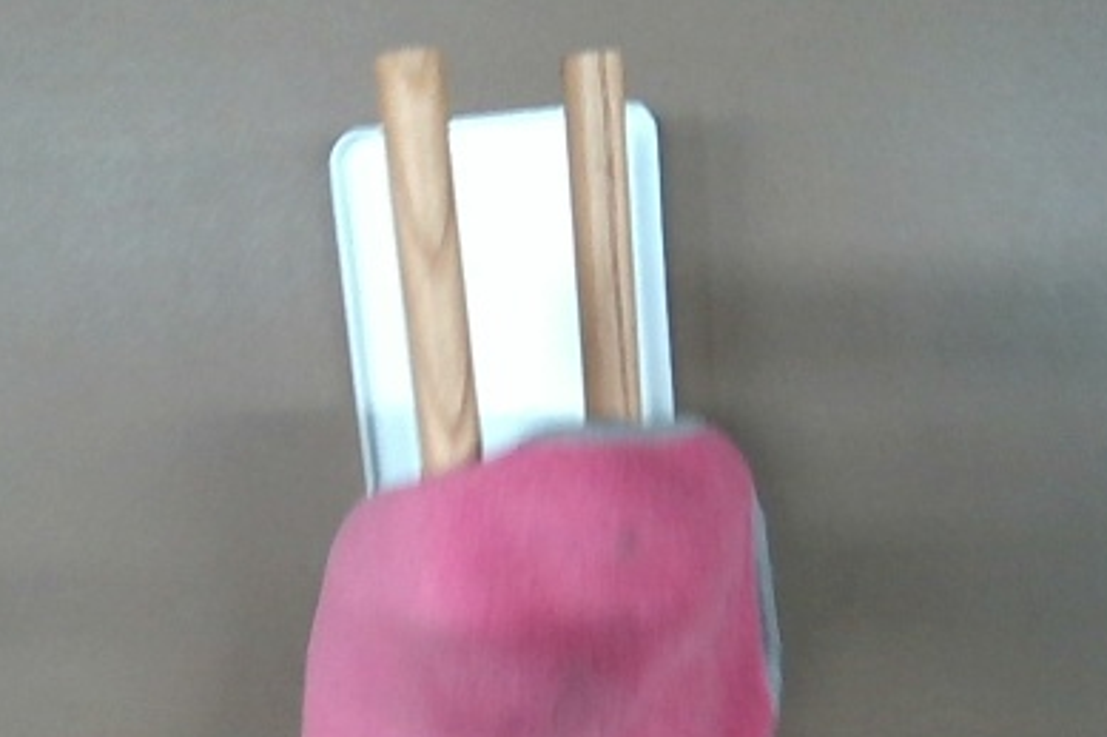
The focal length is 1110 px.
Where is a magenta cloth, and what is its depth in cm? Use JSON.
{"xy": [539, 709], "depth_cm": 26.8}
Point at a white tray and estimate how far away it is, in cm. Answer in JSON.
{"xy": [513, 211], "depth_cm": 36.4}
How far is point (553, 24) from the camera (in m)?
0.355
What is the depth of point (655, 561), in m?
0.272
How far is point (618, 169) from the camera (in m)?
0.264
